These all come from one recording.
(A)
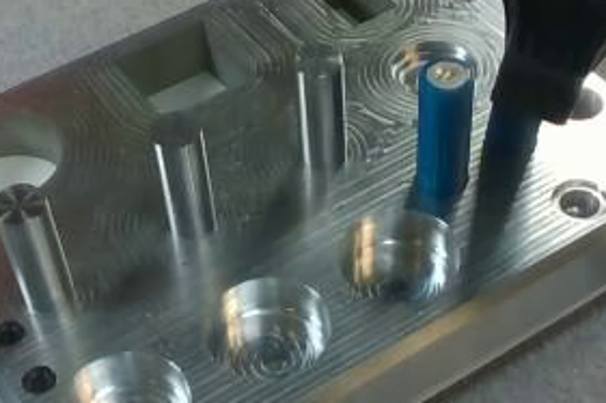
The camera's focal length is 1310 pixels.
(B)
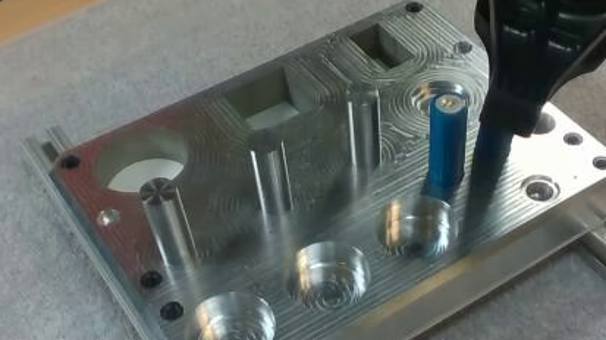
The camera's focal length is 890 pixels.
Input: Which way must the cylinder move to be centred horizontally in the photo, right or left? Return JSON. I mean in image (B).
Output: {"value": "right"}
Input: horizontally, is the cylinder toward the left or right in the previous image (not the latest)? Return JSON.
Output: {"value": "left"}
